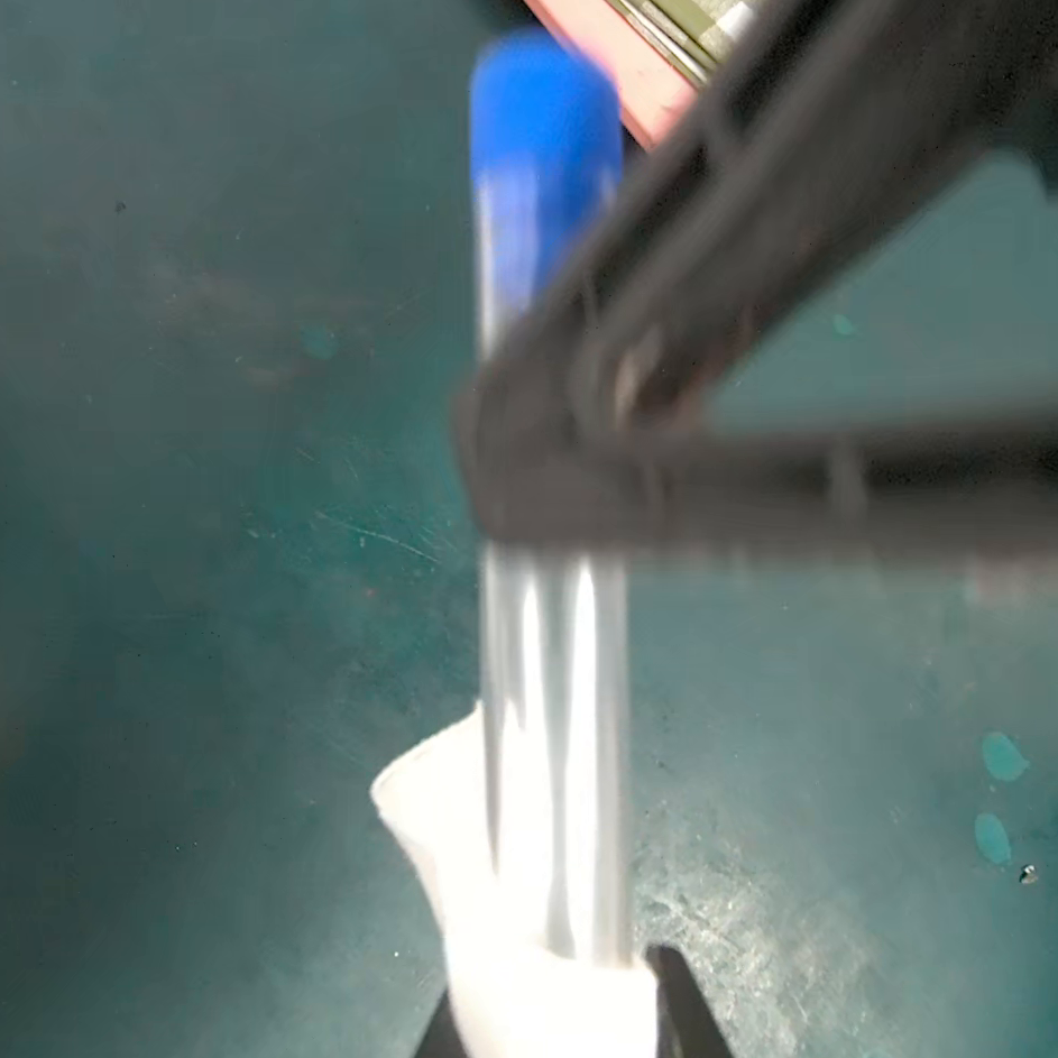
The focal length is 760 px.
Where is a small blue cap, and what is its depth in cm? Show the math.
Location: (540, 93)
Edges: (470, 106), (618, 106)
Apparent size = 618 − 470 = 148 px
Physical size ≈ 1.4 cm
Depth = focal length × physical size / apparent size = 760 × 1.4 / 148 = 7.2 cm
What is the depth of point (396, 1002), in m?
0.203
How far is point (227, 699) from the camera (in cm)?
21.2
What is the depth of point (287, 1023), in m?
0.195
